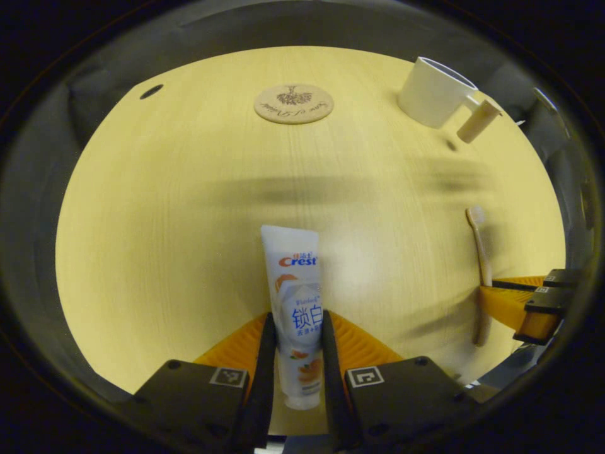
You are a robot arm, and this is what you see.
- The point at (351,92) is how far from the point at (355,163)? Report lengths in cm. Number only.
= 17.0
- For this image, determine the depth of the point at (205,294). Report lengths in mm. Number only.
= 149
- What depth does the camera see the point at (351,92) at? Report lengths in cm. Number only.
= 23.4
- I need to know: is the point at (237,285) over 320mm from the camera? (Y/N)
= N
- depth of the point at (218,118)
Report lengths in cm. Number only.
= 20.9
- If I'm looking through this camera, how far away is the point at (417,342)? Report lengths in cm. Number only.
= 13.8
